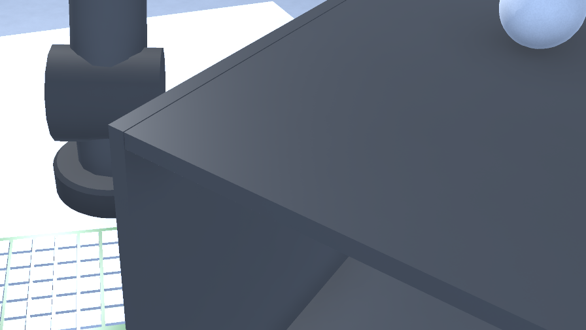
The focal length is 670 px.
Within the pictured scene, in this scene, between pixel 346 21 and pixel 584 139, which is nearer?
pixel 584 139

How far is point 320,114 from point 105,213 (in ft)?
1.330

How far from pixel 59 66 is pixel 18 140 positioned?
19.3 centimetres

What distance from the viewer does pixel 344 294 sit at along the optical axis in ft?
1.941

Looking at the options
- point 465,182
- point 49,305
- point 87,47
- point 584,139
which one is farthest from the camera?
point 87,47

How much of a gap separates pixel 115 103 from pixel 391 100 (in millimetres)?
351

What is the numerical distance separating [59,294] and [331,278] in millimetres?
232

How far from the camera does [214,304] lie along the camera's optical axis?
16.30 inches

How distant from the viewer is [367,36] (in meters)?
0.373

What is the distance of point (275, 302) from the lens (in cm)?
50.6

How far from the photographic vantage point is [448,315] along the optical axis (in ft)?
1.907

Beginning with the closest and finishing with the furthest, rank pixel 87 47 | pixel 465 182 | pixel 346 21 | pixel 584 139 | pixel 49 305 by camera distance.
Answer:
pixel 465 182 → pixel 584 139 → pixel 346 21 → pixel 49 305 → pixel 87 47

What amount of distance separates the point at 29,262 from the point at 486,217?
447 mm

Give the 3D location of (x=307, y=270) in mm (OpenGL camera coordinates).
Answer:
(11, -84, -542)

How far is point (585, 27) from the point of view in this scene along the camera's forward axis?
0.412 m

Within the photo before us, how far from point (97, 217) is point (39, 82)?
289mm

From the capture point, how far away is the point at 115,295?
0.556 meters

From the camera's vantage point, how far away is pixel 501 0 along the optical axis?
0.370 metres

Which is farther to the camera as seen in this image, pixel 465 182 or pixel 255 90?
pixel 255 90

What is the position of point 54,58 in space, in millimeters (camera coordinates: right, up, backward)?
(-212, 95, -601)

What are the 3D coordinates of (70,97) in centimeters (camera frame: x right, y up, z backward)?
(-19.6, 5.9, -59.4)

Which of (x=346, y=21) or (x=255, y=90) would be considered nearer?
(x=255, y=90)

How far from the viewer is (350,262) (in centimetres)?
62.5
